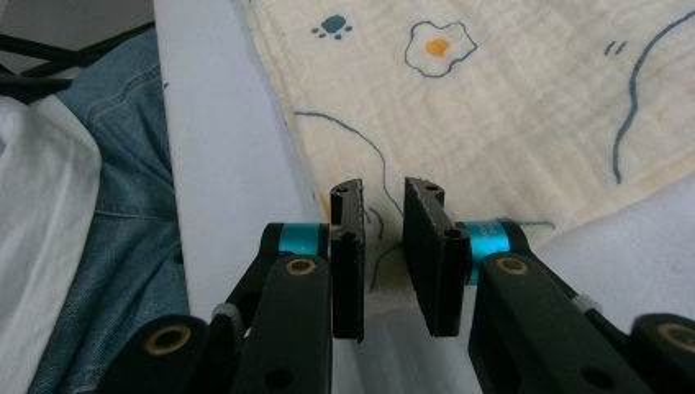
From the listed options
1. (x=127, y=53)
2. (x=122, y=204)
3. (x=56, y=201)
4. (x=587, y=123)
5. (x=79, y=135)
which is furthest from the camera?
(x=127, y=53)

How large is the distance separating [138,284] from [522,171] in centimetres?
23.7

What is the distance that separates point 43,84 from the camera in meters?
0.34

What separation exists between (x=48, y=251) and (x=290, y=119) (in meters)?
0.18

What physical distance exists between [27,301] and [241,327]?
0.21 m

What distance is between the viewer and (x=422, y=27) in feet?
0.50

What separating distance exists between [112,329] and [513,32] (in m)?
0.26

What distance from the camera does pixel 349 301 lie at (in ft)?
0.24

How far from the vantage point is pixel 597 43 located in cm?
12.8

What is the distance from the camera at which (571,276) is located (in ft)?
0.32

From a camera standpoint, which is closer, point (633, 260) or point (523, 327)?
point (523, 327)

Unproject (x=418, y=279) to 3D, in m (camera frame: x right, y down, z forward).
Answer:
(0.016, 0.019, 0.081)

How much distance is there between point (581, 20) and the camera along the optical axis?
0.440 ft

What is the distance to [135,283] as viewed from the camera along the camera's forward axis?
235 millimetres

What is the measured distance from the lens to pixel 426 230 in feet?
0.25

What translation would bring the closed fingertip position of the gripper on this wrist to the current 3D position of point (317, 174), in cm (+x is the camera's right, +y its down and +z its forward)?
(-2.0, -1.4, 1.8)

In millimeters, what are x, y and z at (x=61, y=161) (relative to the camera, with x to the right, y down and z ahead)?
(-196, -24, 242)

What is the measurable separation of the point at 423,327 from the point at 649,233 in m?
0.07

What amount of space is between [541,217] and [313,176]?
0.07 meters

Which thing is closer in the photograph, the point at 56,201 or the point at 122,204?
the point at 56,201

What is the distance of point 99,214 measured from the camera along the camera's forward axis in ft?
0.80

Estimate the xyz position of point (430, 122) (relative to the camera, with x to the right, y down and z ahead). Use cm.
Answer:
(3.0, -2.7, 12.9)

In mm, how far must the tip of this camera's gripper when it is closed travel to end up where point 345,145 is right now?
34

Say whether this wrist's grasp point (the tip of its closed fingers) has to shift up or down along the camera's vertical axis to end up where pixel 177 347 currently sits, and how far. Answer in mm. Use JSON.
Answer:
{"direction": "down", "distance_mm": 17}

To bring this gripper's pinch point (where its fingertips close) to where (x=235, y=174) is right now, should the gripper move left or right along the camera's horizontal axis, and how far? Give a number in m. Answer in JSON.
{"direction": "left", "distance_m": 0.053}

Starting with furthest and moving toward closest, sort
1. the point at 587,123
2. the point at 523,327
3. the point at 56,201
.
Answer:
1. the point at 56,201
2. the point at 587,123
3. the point at 523,327
